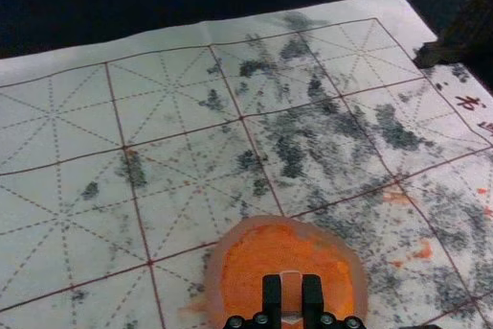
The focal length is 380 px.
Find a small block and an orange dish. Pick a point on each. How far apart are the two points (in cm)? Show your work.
Small block: at (292, 298), depth ≈ 15.0 cm
Orange dish: at (248, 266), depth ≈ 23.4 cm
Offset across the image ≈ 2.5 cm
Depth offset = 23.4 - 15.0 = 8.4 cm
Total distance = sqrt(offset across the image^2 + depth offset^2) = sqrt(2.5^2 + 8.4^2) = 8.8 cm
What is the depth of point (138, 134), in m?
0.31
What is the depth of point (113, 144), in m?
0.30
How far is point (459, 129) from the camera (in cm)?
34.2
